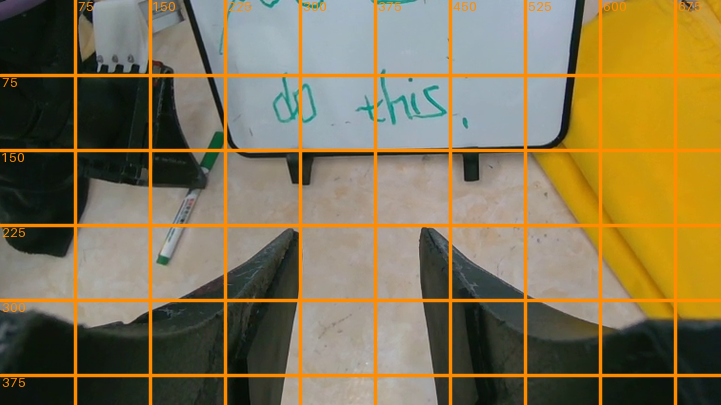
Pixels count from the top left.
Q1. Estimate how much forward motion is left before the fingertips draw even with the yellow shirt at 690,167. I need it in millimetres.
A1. Something like 127 mm.

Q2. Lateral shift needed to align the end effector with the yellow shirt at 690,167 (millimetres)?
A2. From here, 249 mm right.

